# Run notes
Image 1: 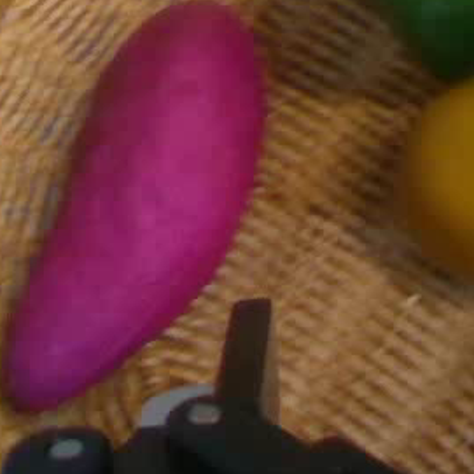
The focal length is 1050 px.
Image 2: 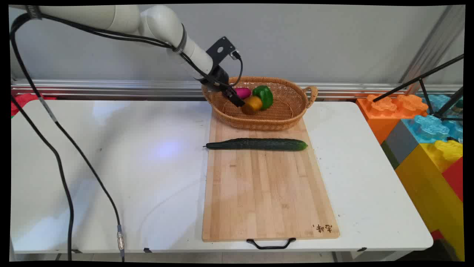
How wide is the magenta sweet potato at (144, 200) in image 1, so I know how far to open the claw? 43mm.
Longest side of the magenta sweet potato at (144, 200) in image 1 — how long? 104mm.
